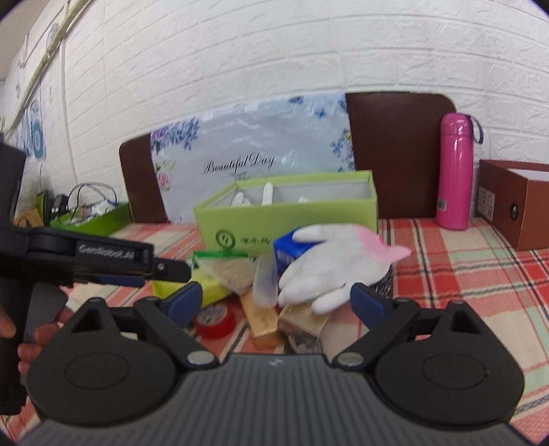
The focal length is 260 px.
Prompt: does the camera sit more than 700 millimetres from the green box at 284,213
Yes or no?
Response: No.

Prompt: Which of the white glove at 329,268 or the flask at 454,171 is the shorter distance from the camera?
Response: The white glove is closer.

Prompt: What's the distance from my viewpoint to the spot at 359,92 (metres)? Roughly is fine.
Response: The depth is 0.40 metres.

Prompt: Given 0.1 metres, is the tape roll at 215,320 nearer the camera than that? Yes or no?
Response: No.

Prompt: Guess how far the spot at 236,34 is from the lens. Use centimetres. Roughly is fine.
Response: About 44 centimetres from the camera.

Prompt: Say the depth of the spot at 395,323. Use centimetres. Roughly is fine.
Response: Close to 7 centimetres.

